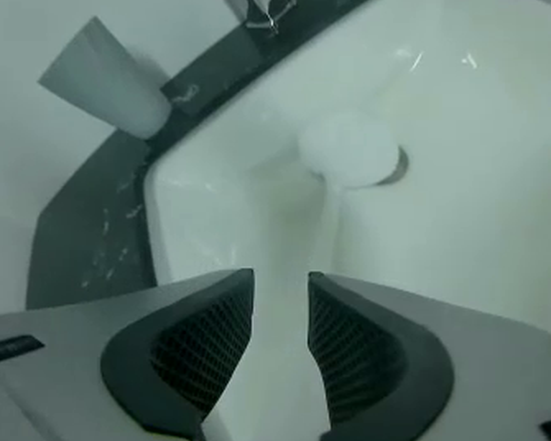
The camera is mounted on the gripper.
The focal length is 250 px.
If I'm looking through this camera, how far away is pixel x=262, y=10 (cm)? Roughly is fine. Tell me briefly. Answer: Roughly 24 centimetres.
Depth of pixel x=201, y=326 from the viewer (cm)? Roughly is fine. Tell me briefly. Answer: 8 centimetres or so.
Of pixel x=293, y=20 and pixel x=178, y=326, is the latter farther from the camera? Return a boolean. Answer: False
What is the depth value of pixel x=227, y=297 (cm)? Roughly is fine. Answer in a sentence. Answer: It's roughly 10 centimetres from the lens.
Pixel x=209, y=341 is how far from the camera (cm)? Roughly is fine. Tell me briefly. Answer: 9 centimetres or so.
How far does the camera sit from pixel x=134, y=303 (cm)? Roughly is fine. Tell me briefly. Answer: About 8 centimetres from the camera.
